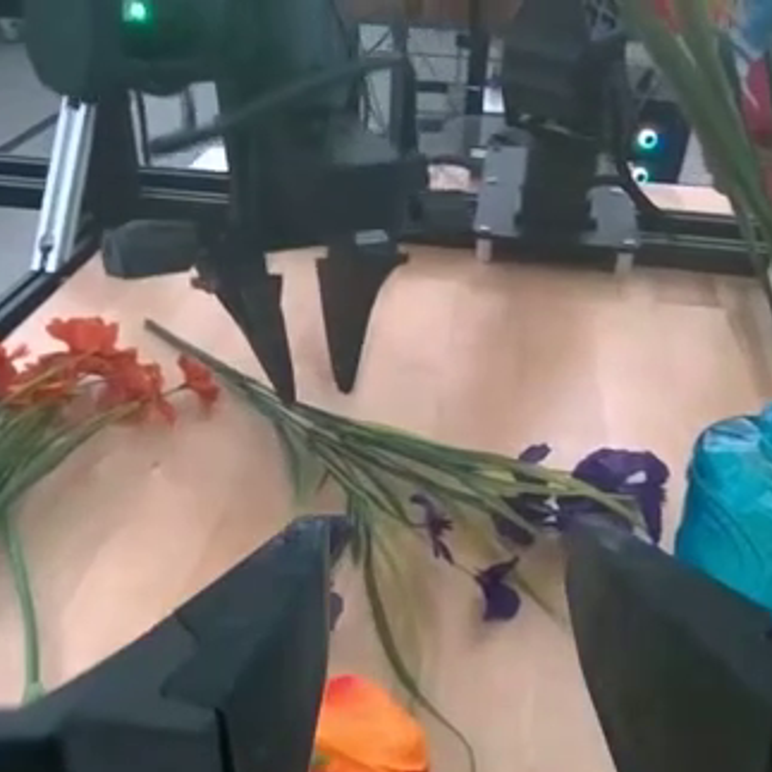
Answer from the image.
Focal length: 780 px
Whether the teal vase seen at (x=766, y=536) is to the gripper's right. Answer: yep
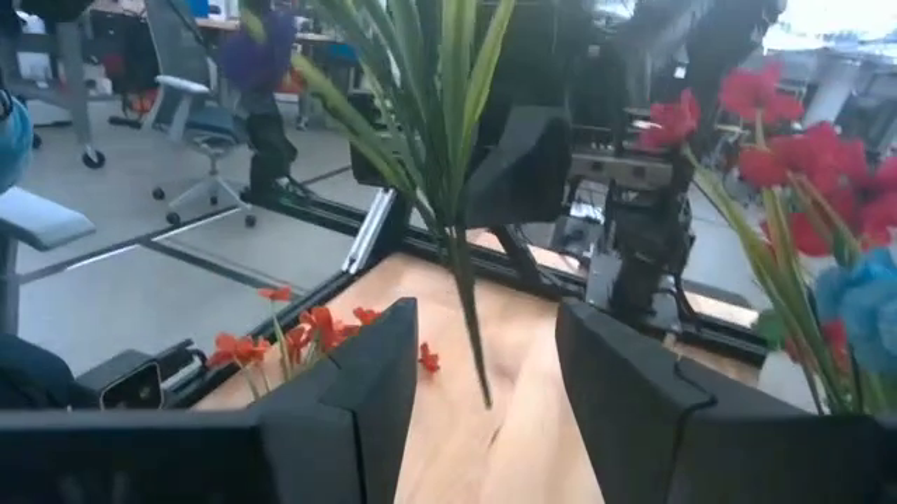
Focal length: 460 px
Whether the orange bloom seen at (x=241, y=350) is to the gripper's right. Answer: nope
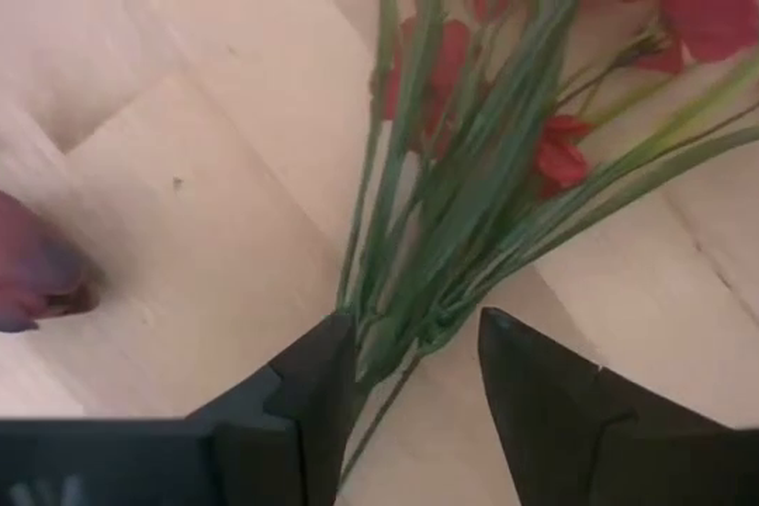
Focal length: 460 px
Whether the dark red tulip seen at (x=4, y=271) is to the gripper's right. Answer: nope
